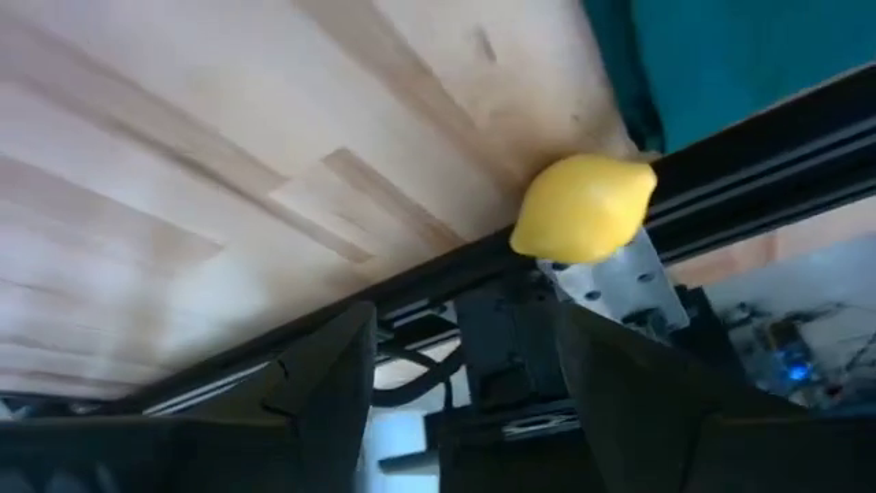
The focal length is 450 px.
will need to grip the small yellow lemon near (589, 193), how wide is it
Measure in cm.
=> 4.7 centimetres.
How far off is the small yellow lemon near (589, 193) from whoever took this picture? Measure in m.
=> 0.165 metres.
